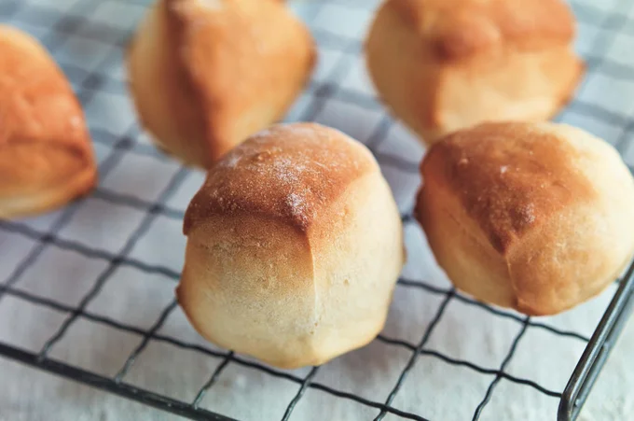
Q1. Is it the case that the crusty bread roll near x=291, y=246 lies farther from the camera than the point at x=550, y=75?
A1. no

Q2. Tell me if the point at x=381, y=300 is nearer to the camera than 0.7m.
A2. yes

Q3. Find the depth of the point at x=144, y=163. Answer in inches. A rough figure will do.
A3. Estimated at 17in.

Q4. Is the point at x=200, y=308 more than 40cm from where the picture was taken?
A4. no

